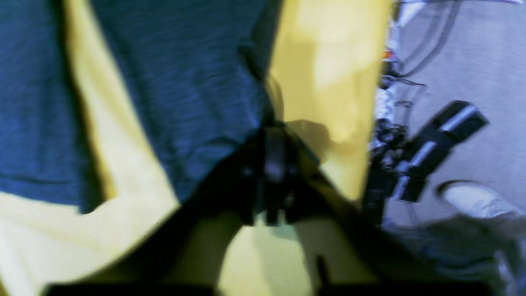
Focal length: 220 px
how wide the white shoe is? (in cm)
Around 11.7cm.
